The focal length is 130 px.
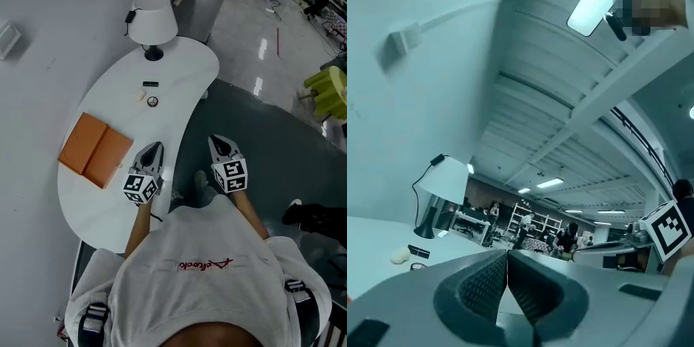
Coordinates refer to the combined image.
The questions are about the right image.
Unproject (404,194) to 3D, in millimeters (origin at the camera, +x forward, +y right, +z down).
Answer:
(546, -661, 109)

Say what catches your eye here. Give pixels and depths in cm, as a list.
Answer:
- puff (400, 257): 18.5 cm

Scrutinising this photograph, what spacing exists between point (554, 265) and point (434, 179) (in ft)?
1.66

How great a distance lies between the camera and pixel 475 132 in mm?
1640

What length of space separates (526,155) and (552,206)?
99.63 inches

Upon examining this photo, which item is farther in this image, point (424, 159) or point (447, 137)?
point (447, 137)

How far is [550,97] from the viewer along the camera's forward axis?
5.476ft

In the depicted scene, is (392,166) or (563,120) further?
(563,120)

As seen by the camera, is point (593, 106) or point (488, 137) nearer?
point (593, 106)

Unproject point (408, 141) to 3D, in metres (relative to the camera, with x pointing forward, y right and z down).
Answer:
(0.471, -0.528, -0.170)

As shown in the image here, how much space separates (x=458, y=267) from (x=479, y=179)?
15.265ft

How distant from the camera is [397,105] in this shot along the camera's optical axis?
0.33 m

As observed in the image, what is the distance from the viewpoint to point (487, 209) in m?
4.37

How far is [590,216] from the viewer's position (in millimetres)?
4694

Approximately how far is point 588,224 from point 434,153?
586.3 centimetres

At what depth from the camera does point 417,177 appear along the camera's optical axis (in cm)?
64.3

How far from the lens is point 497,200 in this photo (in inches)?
177.85

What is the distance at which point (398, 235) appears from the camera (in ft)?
0.97
